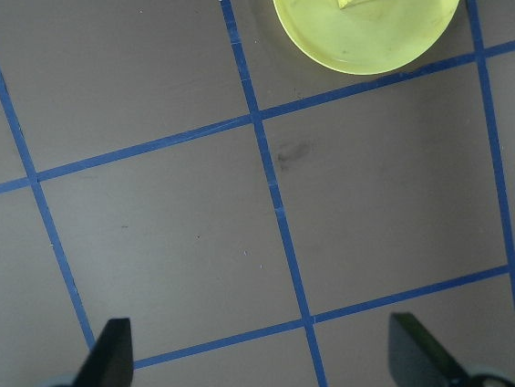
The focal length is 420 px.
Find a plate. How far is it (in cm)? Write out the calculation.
Position in the image: (375, 36)
Edges: (276, 11), (454, 11)
Apparent size = 454 - 276 = 178 px
Real size ~ 17.1 cm
Distance = focal length * real size / apparent size = 420 * 17.1 / 178 = 40.3 cm
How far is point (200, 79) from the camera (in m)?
0.43
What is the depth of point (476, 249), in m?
0.47
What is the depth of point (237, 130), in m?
0.44
